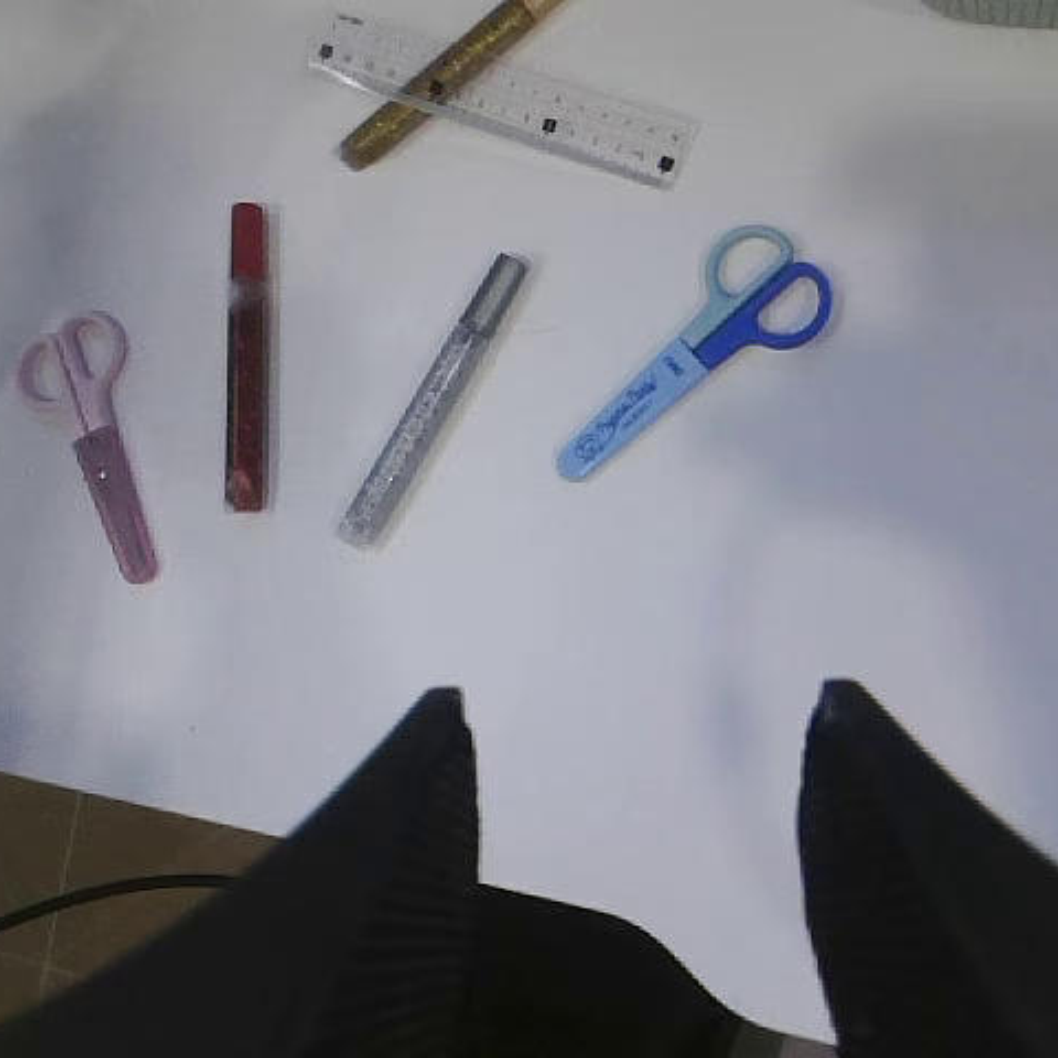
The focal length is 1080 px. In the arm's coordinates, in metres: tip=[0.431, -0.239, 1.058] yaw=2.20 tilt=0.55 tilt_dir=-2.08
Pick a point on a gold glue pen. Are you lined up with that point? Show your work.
Gold glue pen: pixel (455, 56)
Going straight down, the gripper lands at: (809, 611)
Error right in the picture ≈ -0.141 m
Error up in the picture ≈ 0.224 m
Picture right, in the arm's axes = (cos(yaw), sin(yaw)) = (cos(2.20), sin(2.20)) = (-0.589, 0.808)
Picture up, in the arm's axes = (-sin(yaw), cos(yaw)) = (-0.808, -0.589)
Move = error right · picture right + error up · picture up = -0.141 · (-0.589, 0.808) + 0.224 · (-0.808, -0.589) = (-0.098, -0.246) m
Target = tip + move = (0.431, -0.239) + (-0.098, -0.246) = (0.333, -0.485) m
Length of the move = √((-0.098)² + (-0.246)²) = 0.265 m
Lined up (within 0.02 m)? 0.265 ≥ 0.02, so no
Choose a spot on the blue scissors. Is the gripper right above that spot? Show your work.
Blue scissors: pixel (724, 329)
Going straight down, the gripper lands at: (809, 611)
Error right in the picture ≈ -0.030 m
Error up in the picture ≈ 0.105 m
Picture right, in the arm's axes = (cos(yaw), sin(yaw)) = (cos(2.20), sin(2.20)) = (-0.589, 0.808)
Picture up, in the arm's axes = (-sin(yaw), cos(yaw)) = (-0.808, -0.589)
Move = error right · picture right + error up · picture up = -0.030 · (-0.589, 0.808) + 0.105 · (-0.808, -0.589) = (-0.067, -0.086) m
Target = tip + move = (0.431, -0.239) + (-0.067, -0.086) = (0.364, -0.325) m
Length of the move = √((-0.067)² + (-0.086)²) = 0.109 m
Lined up (within 0.02 m)? 0.109 ≥ 0.02, so no
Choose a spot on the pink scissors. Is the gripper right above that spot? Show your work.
Pink scissors: pixel (78, 402)
Going straight down, the gripper lands at: (809, 611)
Error right in the picture ≈ -0.314 m
Error up in the picture ≈ 0.089 m
Picture right, in the arm's axes = (cos(yaw), sin(yaw)) = (cos(2.20), sin(2.20)) = (-0.589, 0.808)
Picture up, in the arm's axes = (-sin(yaw), cos(yaw)) = (-0.808, -0.589)
Move = error right · picture right + error up · picture up = -0.314 · (-0.589, 0.808) + 0.089 · (-0.808, -0.589) = (0.113, -0.306) m
Target = tip + move = (0.431, -0.239) + (0.113, -0.306) = (0.544, -0.545) m
Length of the move = √(0.113² + (-0.306)²) = 0.326 m
Lined up (within 0.02 m)? 0.326 ≥ 0.02, so no
